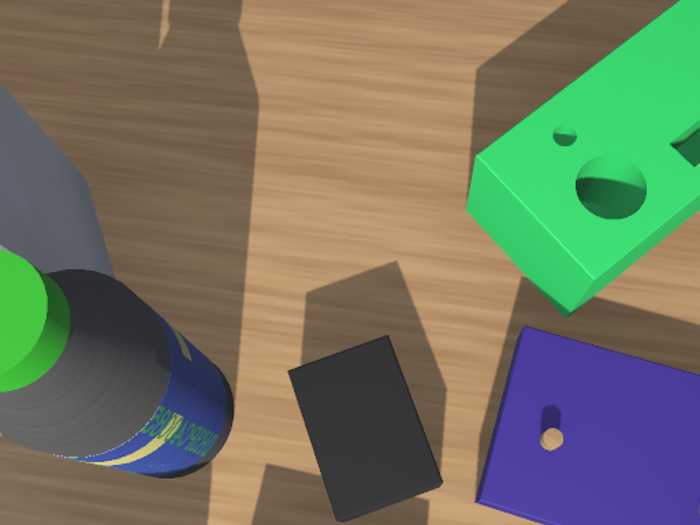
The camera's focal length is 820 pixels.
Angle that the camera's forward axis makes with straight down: 19 deg
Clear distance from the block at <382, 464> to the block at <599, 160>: 2.5 inches
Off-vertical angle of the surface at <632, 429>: 90 deg
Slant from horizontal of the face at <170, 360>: 90 deg
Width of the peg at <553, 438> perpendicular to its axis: 0.3 inches
